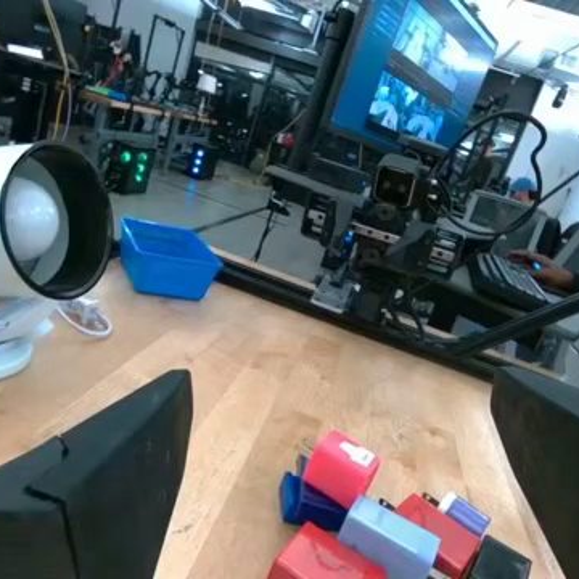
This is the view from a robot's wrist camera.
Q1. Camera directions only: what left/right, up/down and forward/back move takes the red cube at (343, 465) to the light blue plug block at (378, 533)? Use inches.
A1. 0.7 in to the right, then 1.3 in down, then 1.0 in back

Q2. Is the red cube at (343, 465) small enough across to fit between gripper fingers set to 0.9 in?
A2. No

